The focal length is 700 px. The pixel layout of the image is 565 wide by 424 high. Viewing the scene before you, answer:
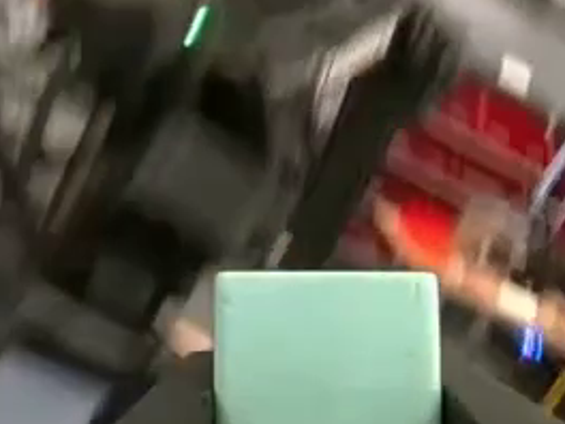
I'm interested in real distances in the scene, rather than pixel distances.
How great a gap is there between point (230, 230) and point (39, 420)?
1.223 feet

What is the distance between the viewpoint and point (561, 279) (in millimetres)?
2754

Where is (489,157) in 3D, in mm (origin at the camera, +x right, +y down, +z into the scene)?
(1247, -324, 4329)

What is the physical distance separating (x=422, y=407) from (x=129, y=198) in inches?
7.27

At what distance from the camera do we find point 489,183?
433.1cm

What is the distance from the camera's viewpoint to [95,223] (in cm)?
25.7

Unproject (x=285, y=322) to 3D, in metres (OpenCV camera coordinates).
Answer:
(0.000, 0.014, 0.089)

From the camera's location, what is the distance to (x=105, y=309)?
26.0cm

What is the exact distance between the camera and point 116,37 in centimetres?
27.0

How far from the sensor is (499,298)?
253.5 cm

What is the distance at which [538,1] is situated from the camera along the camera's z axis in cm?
431.0

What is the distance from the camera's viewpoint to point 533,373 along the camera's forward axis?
3747 mm

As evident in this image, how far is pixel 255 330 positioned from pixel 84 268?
18.2 centimetres

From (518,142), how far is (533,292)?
186.6 cm

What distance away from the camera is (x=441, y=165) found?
4.333m

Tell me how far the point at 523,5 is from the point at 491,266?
7.517ft

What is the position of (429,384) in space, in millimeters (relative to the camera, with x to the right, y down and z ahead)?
(19, 22, 89)

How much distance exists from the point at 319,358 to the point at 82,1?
0.715 feet
